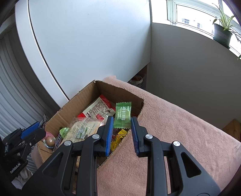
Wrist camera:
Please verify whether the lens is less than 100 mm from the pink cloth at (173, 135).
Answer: no
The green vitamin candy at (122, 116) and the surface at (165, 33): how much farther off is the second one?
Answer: 316 mm
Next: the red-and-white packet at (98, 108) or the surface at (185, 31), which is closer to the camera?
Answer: the red-and-white packet at (98, 108)
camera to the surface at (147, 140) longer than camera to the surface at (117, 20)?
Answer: no
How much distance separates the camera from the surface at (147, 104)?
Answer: 260 mm
